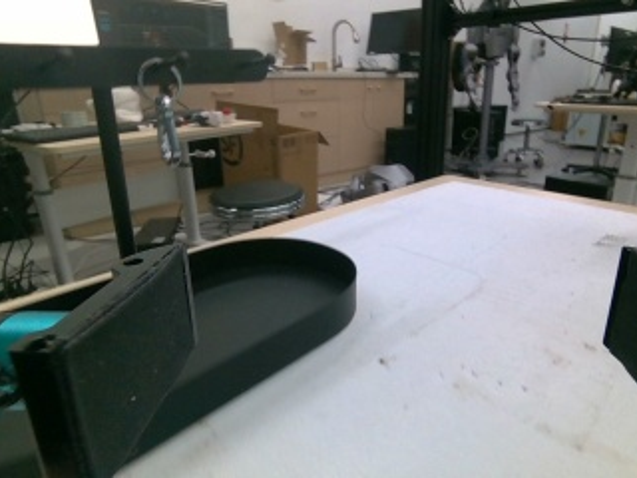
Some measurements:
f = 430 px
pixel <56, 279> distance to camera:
188.4 cm
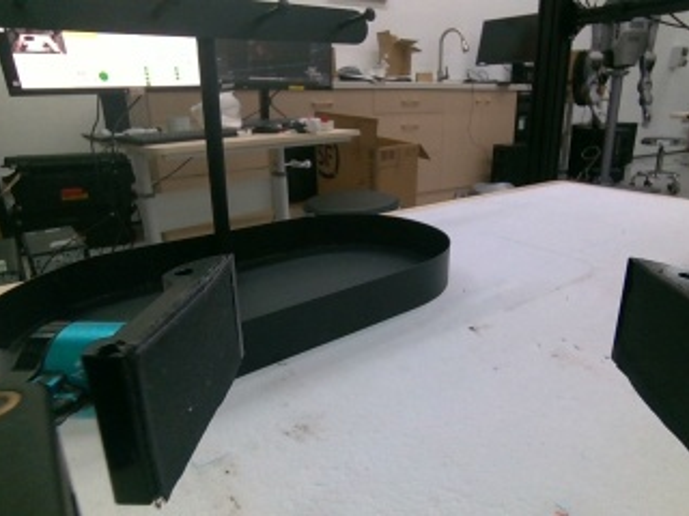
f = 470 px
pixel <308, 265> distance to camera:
39.3 cm
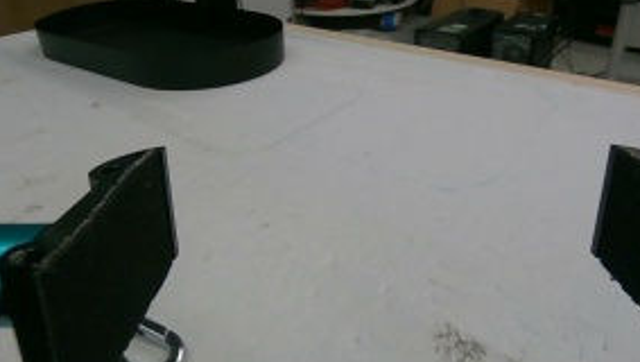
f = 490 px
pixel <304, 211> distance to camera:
25.0 cm
